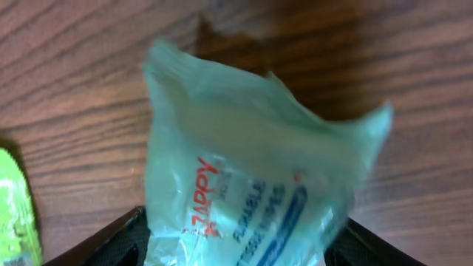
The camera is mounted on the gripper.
<question>Which way should I jog the tool to line it up with the green packet seen at (x=20, y=247), left or right? Reply in plain English.</question>
<answer>Left!</answer>
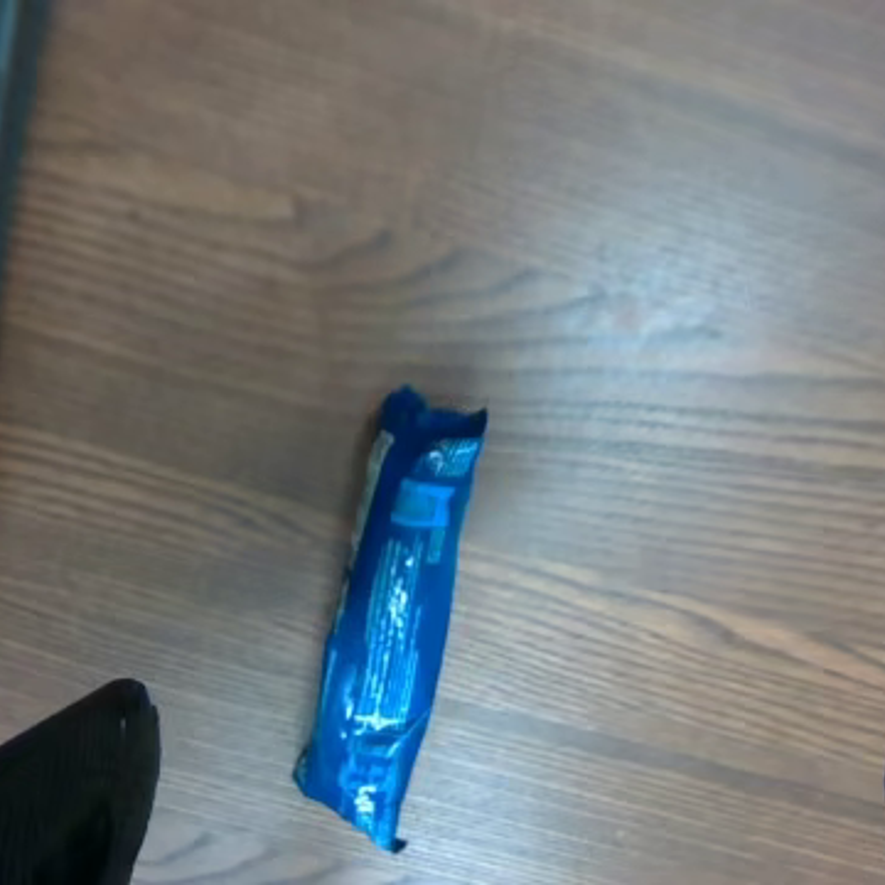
<question>Which way should I jog the tool to line it up with the blue packet seen at (x=392, y=623), left or right? Reply in plain English.</question>
<answer>Left!</answer>
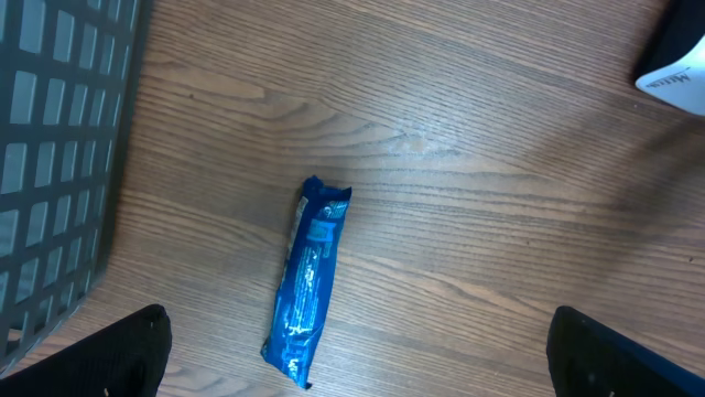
<question>Which way should I jog the tool to line it up with the blue packet seen at (x=304, y=291), left or right? Reply in plain English.</question>
<answer>Left!</answer>
